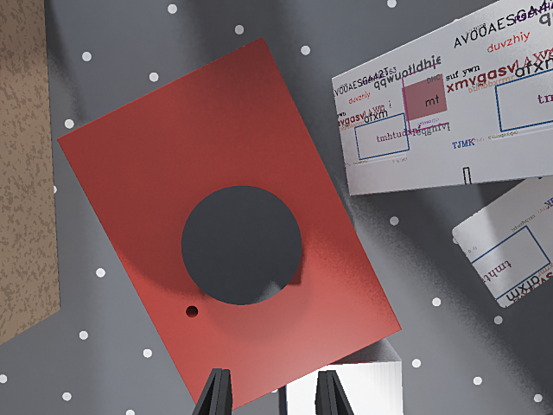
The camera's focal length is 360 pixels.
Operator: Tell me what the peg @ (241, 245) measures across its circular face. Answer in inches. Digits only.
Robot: 1.8
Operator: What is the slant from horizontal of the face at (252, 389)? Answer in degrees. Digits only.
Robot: 0
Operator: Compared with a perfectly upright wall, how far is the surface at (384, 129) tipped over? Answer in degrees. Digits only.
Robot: 37
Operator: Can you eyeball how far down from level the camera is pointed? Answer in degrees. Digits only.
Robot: 86
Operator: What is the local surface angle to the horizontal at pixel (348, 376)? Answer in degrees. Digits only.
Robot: 0
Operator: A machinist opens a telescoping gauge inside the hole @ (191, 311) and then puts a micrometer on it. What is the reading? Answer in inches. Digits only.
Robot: 0.2
